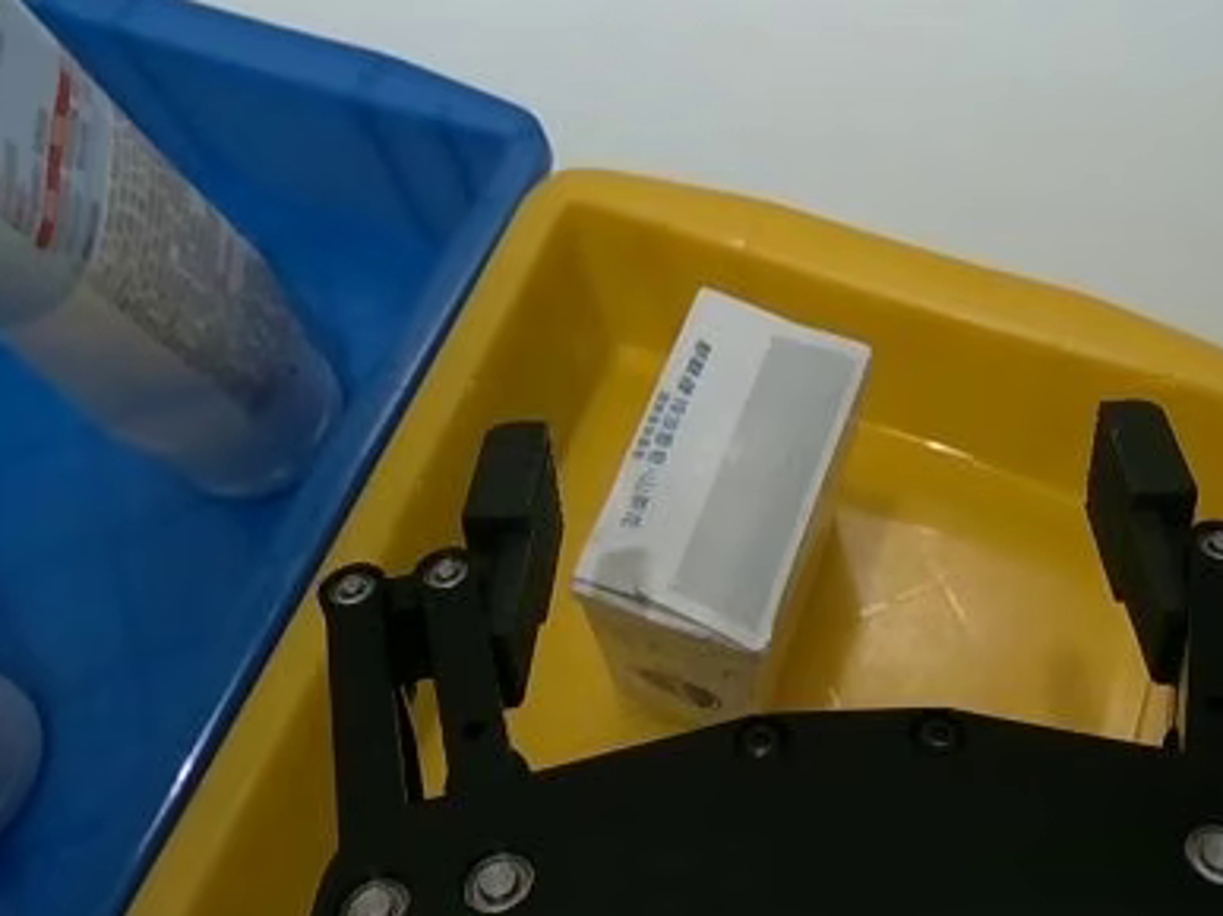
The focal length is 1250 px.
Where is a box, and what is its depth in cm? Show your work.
Position in the image: (690, 573)
Edge pixels: (621, 474), (813, 546)
Span in the image = √((813 - 621)² + (546 - 474)²) = 205 px
True span ≈ 3.3 cm
Distance from the camera = focal length × true span / span in the image = 1250 × 3.3 / 205 = 20.1 cm
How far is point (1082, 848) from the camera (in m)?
0.109
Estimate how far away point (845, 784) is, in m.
0.119
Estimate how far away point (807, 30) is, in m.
0.383
